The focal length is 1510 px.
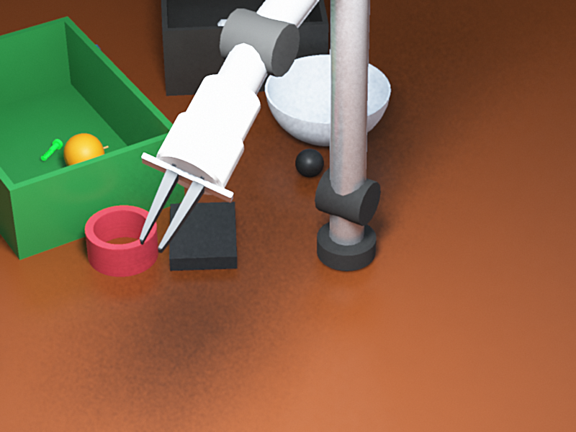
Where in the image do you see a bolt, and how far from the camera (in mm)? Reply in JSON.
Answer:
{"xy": [55, 146], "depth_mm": 2282}

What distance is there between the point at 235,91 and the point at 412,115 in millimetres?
779

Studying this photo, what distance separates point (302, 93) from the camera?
2.37 meters

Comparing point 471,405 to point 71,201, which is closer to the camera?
point 471,405

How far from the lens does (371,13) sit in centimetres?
262.3

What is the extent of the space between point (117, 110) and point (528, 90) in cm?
66.3

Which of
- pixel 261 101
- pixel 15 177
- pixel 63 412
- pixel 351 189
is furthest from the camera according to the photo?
pixel 261 101

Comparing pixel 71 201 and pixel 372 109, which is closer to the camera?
pixel 71 201

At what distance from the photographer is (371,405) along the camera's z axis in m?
1.87

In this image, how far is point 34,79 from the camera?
2.40m

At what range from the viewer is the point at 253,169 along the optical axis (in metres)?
2.26

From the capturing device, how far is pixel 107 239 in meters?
2.12

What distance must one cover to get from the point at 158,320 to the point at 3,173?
0.30 meters

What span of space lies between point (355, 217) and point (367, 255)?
76 mm

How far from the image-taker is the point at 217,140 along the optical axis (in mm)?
1610

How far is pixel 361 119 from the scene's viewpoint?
76.17 inches

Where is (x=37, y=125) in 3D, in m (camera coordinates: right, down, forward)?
(-0.390, -0.141, 2.345)

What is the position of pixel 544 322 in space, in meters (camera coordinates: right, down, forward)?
(0.339, 0.140, 1.987)
